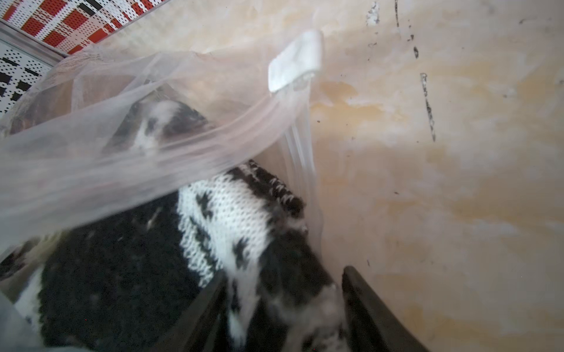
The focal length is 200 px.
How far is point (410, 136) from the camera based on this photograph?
0.117 meters

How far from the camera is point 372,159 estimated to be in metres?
0.123

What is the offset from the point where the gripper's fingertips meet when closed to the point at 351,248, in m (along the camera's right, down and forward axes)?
(0.039, -0.009, 0.021)

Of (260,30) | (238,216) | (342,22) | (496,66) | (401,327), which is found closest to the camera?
(401,327)

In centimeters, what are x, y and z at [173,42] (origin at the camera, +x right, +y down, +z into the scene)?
(-15.8, -17.5, 28.3)

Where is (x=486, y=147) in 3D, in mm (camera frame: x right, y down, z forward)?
(105, -12, 101)

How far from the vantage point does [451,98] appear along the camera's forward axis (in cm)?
11.3

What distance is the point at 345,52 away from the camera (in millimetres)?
152

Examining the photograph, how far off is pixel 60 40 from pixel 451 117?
80.5cm

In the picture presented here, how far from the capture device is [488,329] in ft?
0.279

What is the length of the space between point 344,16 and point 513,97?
0.123 meters

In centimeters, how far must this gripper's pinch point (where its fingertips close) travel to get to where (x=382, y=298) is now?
5.4

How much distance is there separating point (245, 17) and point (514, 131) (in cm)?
24.6

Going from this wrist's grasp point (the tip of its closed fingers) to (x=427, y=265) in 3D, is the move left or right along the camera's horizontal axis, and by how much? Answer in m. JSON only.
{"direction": "right", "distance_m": 0.072}

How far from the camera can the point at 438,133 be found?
11.2 centimetres

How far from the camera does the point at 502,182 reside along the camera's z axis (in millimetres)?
95

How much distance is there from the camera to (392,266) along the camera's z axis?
10.5 cm

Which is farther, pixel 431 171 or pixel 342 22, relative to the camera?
pixel 342 22

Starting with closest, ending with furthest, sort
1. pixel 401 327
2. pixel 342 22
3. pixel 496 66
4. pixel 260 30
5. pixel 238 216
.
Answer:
1. pixel 401 327
2. pixel 238 216
3. pixel 496 66
4. pixel 342 22
5. pixel 260 30

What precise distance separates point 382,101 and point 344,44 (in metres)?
0.058

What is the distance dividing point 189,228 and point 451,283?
13.2 centimetres

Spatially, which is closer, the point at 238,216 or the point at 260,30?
the point at 238,216

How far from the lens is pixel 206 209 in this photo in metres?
0.097

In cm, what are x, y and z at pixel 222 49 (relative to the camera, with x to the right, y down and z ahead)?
(-6.8, -13.0, 22.2)

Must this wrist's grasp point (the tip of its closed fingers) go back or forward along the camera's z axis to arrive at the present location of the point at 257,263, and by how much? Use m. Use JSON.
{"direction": "back", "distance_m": 0.023}

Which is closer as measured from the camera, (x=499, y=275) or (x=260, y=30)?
(x=499, y=275)

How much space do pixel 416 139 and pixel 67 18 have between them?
70.9 centimetres
